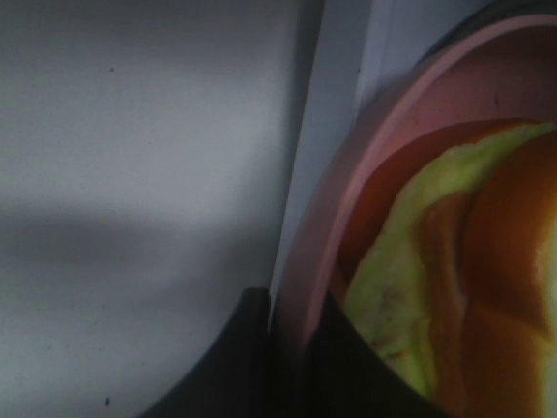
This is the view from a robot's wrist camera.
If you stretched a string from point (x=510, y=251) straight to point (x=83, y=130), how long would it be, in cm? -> 13.7 cm
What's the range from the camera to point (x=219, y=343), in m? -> 0.090 m
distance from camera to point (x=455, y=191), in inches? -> 5.2 in
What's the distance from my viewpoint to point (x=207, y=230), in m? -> 0.193 m
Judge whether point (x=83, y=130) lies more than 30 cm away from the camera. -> nope
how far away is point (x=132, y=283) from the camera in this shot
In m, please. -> 0.181 m
